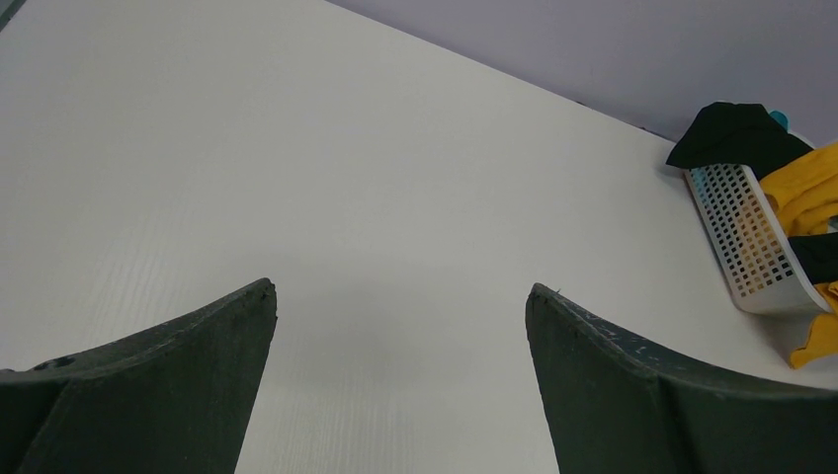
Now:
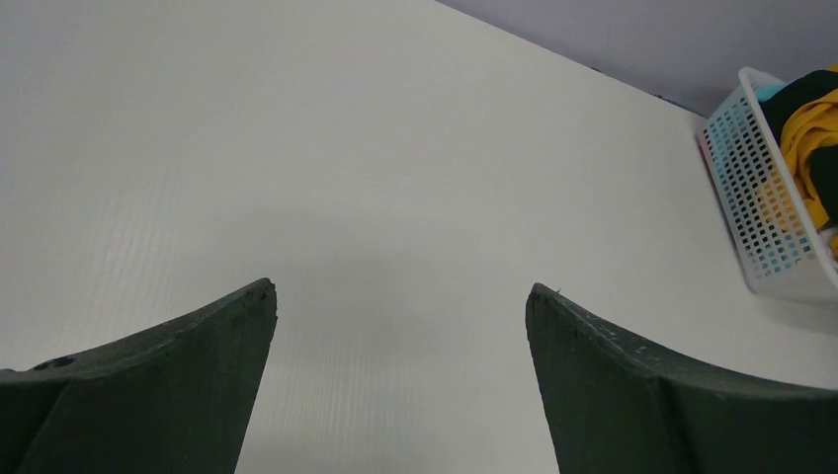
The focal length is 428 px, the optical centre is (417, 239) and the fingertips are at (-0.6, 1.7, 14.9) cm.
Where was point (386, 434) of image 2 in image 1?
[385, 450]
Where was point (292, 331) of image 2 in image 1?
[293, 360]
